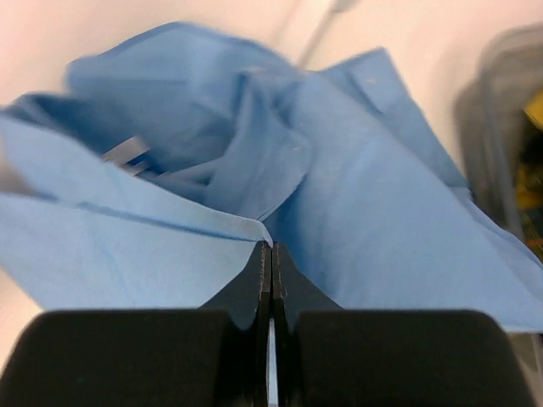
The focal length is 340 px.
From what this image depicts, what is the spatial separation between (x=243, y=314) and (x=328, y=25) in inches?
14.55

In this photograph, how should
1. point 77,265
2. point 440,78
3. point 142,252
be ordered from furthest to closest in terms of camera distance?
point 440,78, point 77,265, point 142,252

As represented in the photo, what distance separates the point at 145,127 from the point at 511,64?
14.36 inches

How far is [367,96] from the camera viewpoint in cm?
34.9

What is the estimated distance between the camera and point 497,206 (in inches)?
12.68

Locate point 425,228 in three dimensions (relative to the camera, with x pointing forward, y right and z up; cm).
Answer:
(20.9, 9.5, -1.6)

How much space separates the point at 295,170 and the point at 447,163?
0.225 meters

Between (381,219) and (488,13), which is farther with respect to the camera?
(488,13)

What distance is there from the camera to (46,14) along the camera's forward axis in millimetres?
339

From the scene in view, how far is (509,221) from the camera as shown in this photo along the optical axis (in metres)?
0.296

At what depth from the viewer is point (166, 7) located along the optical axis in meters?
0.350

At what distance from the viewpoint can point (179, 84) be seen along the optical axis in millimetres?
320

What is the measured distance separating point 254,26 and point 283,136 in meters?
0.177

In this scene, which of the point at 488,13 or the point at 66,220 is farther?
the point at 488,13

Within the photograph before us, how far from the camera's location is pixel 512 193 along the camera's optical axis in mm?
295

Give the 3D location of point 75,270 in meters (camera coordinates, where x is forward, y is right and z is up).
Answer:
(0.216, -0.125, -0.043)

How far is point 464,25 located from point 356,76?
152mm

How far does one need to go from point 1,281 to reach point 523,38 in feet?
1.749

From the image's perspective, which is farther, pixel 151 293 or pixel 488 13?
pixel 488 13

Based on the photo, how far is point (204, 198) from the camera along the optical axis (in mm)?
274

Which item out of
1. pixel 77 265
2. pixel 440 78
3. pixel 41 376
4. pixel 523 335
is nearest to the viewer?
pixel 41 376

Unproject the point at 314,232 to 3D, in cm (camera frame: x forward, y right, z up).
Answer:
(22.7, 2.8, -1.9)

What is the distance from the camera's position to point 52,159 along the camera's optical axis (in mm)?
189
